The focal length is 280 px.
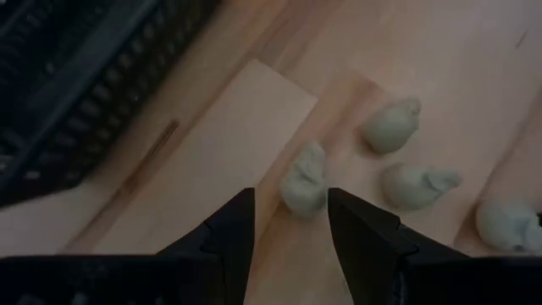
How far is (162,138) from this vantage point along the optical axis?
0.450 ft

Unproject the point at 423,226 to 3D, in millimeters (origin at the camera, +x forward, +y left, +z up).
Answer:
(133, -73, -35)

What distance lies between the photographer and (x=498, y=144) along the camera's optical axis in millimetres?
142

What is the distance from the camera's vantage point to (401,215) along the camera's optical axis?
133 mm

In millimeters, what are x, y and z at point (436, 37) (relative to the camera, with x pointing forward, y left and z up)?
(153, -92, 66)

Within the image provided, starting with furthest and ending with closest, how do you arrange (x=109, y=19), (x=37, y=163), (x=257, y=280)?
(x=109, y=19)
(x=257, y=280)
(x=37, y=163)

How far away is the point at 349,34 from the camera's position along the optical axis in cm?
15.2

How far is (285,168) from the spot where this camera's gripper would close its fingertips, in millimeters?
30

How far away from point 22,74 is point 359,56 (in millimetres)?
177

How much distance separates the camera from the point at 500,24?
0.510ft

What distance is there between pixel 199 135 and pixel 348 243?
8.8 centimetres

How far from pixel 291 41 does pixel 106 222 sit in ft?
0.430

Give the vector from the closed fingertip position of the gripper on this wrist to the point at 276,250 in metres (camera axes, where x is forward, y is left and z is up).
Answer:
(0.019, 0.009, -0.026)

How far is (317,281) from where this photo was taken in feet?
0.414

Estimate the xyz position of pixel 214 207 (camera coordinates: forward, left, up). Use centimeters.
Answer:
(13.1, 2.8, -2.5)

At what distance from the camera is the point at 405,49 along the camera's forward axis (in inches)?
5.94

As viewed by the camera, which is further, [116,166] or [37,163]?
[116,166]

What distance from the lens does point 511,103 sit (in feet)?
0.480

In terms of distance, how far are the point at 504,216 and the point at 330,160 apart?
0.265 feet

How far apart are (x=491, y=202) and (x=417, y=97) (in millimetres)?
62

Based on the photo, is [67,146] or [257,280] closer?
[67,146]

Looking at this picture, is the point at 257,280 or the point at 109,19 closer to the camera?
the point at 257,280

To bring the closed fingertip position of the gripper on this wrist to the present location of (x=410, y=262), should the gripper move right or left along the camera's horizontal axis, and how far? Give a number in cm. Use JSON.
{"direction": "right", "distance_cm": 1.9}

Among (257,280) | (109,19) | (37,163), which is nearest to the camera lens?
(37,163)

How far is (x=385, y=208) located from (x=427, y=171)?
0.026 metres

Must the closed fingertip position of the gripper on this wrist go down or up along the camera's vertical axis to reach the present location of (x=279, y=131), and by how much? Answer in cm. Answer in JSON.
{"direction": "up", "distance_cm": 3.1}

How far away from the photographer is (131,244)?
127mm
